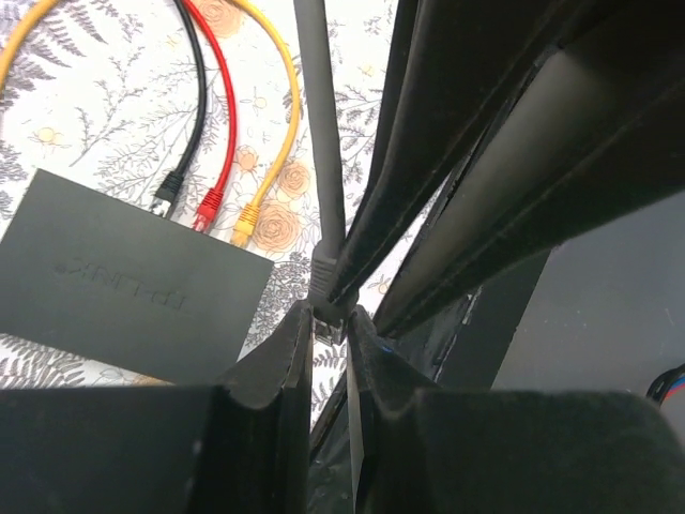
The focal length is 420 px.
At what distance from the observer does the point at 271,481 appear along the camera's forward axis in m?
0.06

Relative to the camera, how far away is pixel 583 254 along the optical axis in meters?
0.42

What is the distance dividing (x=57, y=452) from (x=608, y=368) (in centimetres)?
50.5

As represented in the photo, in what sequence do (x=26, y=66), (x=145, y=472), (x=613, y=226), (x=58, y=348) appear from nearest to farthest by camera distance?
(x=145, y=472), (x=58, y=348), (x=26, y=66), (x=613, y=226)

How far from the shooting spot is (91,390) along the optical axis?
0.03 m

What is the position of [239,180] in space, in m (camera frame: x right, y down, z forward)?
(-0.072, -0.061, 0.319)

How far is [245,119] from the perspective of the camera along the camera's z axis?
323 millimetres

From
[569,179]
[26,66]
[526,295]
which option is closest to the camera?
[569,179]

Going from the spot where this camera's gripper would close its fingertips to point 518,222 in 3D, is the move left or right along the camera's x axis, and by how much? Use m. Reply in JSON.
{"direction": "right", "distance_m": 0.030}

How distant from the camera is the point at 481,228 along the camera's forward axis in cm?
7.1

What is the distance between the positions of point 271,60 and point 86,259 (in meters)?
0.20

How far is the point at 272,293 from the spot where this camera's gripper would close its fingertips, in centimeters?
17.8

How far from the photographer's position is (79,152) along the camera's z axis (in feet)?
0.94

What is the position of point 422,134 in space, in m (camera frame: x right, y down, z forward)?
(0.013, -0.018, 0.061)

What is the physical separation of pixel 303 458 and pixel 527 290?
358 mm

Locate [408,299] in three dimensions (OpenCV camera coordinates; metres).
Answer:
(0.016, 0.008, 0.091)

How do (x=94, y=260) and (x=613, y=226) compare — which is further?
(x=613, y=226)

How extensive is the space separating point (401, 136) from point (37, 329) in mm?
274

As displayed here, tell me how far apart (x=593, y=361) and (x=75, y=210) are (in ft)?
1.55

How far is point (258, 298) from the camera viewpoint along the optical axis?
0.29 meters

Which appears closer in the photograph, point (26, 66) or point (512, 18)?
point (512, 18)

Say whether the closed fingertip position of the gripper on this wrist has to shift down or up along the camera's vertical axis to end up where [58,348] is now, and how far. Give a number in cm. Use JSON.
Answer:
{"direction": "down", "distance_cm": 3.6}

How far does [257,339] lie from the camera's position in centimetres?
31.5

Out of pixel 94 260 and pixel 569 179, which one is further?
pixel 94 260

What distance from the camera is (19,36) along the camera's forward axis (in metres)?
0.28

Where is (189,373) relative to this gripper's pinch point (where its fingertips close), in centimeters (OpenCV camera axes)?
(-9.4, 5.6, 12.7)

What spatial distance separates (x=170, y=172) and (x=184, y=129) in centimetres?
4.0
